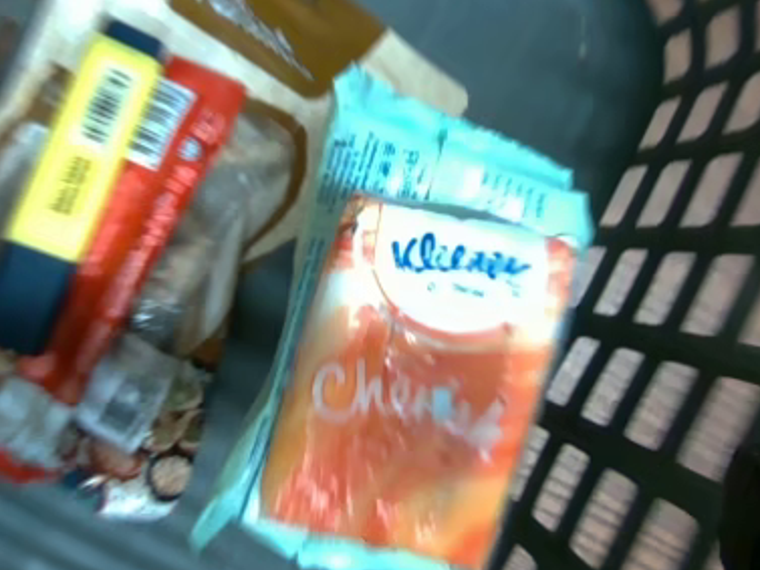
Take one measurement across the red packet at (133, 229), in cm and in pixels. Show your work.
Actual span ≈ 12.3 cm
Edges: (53, 395), (211, 71)
Apparent span = √((211 - 53)² + (395 - 71)²) = 360 px
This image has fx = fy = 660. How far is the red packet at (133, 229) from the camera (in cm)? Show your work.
Distance = focal length × actual span / apparent span = 660 × 12.3 / 360 = 22.6 cm
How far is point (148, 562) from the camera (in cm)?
26.0
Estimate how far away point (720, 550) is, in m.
0.079
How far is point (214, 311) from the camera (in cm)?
23.5
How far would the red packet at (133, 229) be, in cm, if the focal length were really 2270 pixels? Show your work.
Distance = focal length × actual span / apparent span = 2270 × 12.3 / 360 = 77.6 cm
